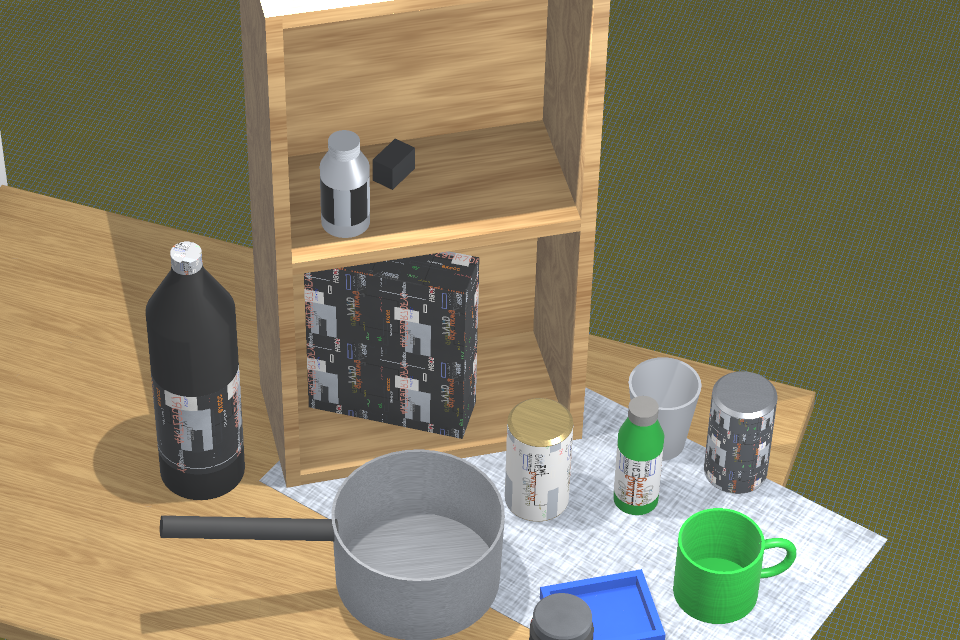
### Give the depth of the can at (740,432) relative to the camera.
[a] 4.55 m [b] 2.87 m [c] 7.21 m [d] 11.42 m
[b] 2.87 m

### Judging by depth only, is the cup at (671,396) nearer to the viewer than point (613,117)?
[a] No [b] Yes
[b] Yes

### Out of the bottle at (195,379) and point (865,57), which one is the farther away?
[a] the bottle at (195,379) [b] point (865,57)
[b] point (865,57)

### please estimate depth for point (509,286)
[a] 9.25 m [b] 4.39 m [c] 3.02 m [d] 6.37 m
[c] 3.02 m

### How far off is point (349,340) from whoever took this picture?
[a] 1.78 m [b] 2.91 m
[b] 2.91 m

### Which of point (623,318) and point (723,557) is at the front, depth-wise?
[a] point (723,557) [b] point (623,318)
[a] point (723,557)

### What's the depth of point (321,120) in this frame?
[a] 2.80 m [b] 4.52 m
[a] 2.80 m

